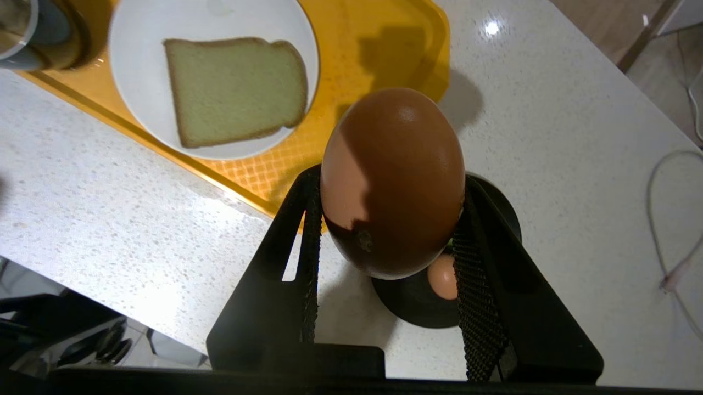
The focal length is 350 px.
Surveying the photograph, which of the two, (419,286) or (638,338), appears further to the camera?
(638,338)

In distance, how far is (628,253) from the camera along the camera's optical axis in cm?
51.1

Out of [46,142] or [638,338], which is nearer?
[46,142]

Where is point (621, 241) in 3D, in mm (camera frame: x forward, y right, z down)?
(505, 387, 60)

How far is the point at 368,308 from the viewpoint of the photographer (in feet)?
1.502

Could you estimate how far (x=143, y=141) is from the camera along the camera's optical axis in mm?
366

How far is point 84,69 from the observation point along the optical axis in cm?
35.6

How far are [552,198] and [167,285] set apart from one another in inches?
19.62

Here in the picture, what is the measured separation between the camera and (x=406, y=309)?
451 mm

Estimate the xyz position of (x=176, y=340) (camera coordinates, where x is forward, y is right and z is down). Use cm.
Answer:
(42.5, -21.3, 17.0)

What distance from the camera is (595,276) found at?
0.508 m

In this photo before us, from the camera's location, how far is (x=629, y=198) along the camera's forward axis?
494mm

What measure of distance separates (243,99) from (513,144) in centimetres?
33.0

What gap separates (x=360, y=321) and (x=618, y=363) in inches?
16.64

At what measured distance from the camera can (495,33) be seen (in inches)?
16.50

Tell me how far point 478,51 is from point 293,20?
0.219 m

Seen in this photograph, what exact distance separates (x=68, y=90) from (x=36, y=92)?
0.033 metres

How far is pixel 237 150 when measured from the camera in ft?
1.236

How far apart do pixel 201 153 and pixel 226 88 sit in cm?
7.3

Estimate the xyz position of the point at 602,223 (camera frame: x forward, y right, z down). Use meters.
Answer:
(0.494, 0.351, 0.034)

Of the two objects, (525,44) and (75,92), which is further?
(525,44)

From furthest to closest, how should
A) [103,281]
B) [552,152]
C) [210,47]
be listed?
[552,152]
[103,281]
[210,47]

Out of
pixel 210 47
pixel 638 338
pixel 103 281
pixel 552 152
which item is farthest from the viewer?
pixel 638 338
